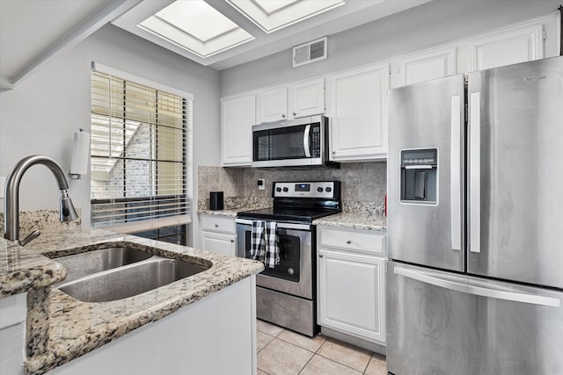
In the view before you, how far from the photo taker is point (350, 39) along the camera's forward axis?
2373 millimetres

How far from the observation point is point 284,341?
2162 mm

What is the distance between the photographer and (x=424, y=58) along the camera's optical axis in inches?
79.7

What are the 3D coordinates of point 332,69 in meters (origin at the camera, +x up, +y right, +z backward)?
(1.04, 0.45, -2.46)

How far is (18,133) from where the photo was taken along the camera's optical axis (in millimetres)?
1747

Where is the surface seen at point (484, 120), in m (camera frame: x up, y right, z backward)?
(0.34, 1.03, -1.41)

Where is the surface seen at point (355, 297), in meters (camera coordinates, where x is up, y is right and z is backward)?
(-0.80, 0.54, -2.03)

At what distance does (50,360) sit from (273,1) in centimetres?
209

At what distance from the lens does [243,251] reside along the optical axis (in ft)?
8.29

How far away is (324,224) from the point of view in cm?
213

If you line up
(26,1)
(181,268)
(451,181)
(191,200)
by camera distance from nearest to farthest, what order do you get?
(26,1) → (181,268) → (451,181) → (191,200)

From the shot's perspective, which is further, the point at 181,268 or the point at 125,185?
the point at 125,185

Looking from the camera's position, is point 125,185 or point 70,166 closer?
point 70,166

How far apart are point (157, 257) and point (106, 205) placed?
141 cm

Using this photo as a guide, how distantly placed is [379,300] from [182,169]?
7.12 feet

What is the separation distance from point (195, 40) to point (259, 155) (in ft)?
3.73

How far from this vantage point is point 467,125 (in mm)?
1460

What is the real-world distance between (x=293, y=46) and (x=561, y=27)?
1.88m

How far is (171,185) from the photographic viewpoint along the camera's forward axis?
108 inches

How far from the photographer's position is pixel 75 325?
1.83 feet

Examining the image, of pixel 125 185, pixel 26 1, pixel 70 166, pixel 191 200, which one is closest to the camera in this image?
pixel 26 1

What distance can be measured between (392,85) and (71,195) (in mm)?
2502
